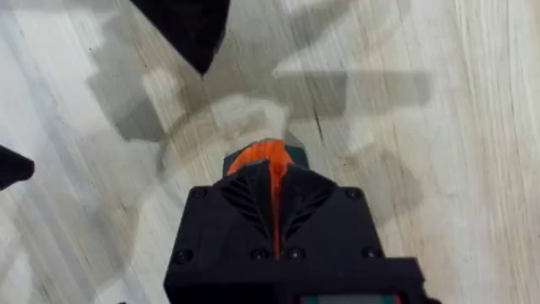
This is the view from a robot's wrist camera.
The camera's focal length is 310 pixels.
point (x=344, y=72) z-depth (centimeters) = 27
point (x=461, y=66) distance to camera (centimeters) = 27
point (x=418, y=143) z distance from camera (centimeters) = 29
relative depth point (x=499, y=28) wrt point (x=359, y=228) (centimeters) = 12
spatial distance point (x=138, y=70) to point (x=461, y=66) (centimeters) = 29
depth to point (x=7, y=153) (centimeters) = 14
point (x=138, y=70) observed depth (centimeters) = 28
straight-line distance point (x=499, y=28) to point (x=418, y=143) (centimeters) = 12
